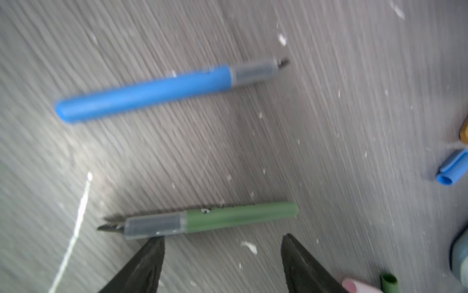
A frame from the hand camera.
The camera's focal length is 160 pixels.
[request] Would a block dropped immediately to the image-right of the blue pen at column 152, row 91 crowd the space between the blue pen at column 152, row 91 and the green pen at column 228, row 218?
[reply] yes
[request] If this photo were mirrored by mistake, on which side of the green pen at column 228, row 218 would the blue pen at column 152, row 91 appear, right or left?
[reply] right
